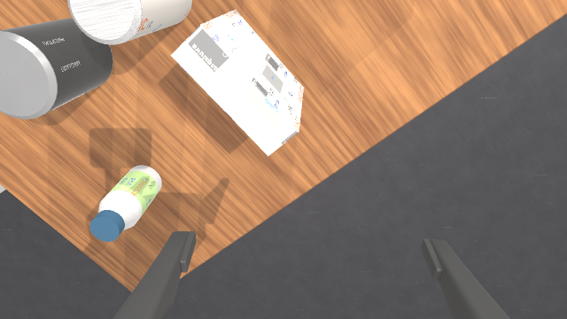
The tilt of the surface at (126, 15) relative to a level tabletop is 0°.
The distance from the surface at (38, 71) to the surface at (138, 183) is 16.1 cm.
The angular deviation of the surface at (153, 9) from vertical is 0°.
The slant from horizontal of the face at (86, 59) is 90°.
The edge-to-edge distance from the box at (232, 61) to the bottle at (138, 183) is 17.1 cm.
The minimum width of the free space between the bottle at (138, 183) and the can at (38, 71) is 10.2 cm.
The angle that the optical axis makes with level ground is 65°.
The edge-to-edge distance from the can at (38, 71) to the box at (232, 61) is 11.1 cm.
